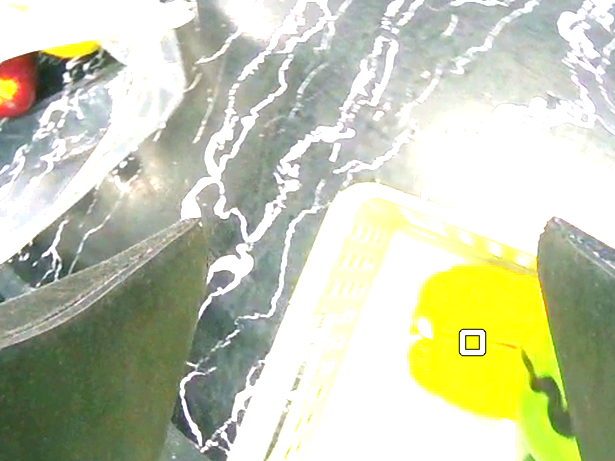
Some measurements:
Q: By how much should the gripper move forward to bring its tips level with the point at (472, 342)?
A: About 2.5 centimeters.
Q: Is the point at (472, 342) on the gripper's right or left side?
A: Right, as far as I can tell.
